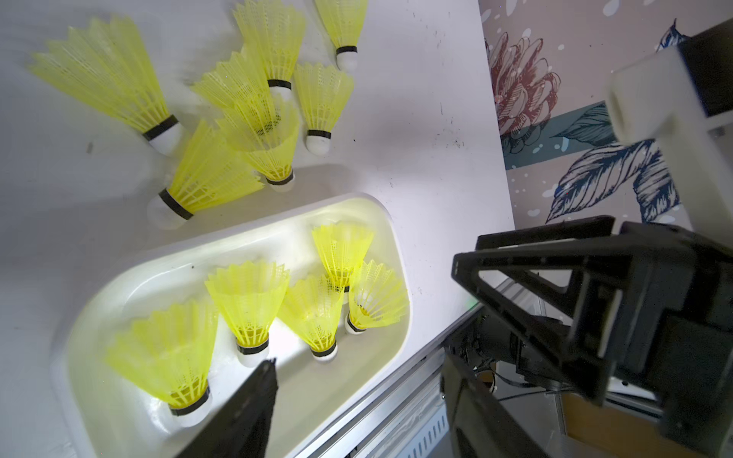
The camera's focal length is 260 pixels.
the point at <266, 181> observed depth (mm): 254
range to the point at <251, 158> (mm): 193
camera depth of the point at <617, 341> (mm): 94
